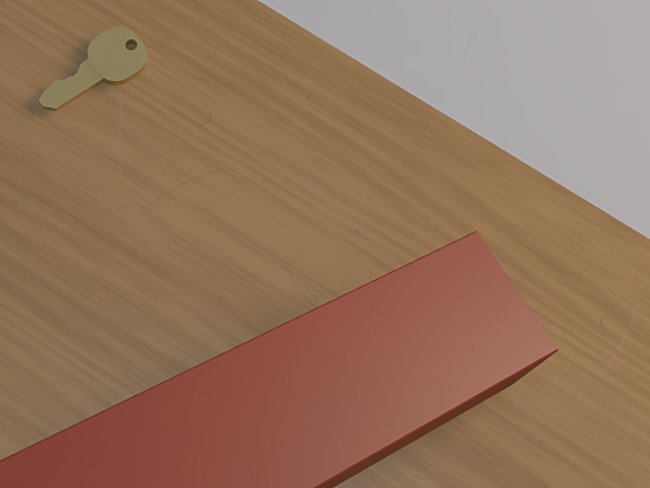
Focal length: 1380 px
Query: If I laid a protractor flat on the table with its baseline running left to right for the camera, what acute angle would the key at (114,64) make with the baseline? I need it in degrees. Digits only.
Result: 36
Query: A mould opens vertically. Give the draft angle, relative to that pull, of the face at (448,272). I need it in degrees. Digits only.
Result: 67
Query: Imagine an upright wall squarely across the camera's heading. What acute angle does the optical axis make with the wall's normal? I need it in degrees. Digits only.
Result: 73
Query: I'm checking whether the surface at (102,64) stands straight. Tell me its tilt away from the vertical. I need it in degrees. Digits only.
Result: 90
